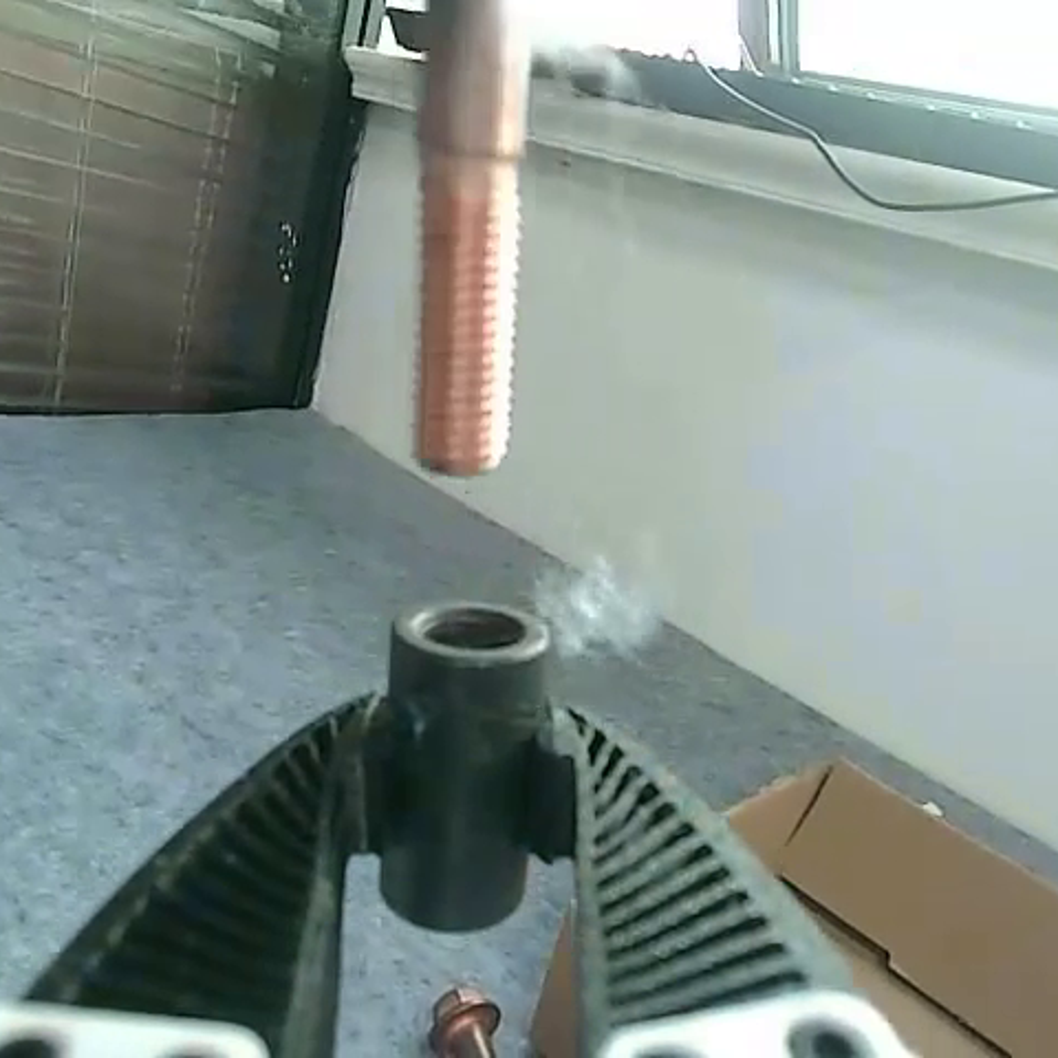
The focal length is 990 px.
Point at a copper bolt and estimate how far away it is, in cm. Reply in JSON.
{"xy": [463, 1015], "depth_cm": 27.2}
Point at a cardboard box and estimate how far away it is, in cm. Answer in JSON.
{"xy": [977, 957], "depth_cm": 33.1}
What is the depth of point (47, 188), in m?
0.618
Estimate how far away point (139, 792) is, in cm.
34.3
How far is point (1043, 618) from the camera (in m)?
0.451
